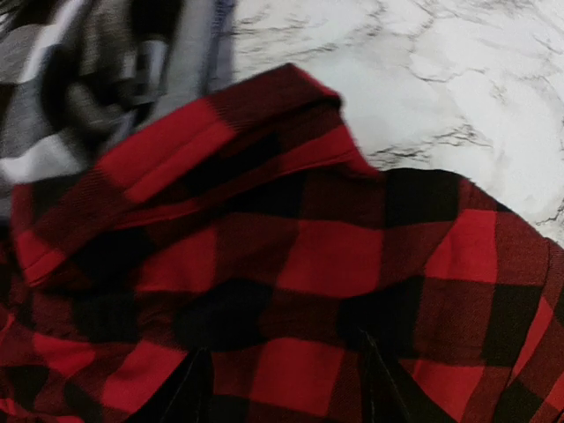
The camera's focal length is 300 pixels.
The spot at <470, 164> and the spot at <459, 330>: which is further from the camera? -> spot at <470, 164>
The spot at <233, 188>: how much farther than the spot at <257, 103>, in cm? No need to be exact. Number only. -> 2
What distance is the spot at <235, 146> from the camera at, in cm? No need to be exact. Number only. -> 10
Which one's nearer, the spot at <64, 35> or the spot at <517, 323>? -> spot at <64, 35>
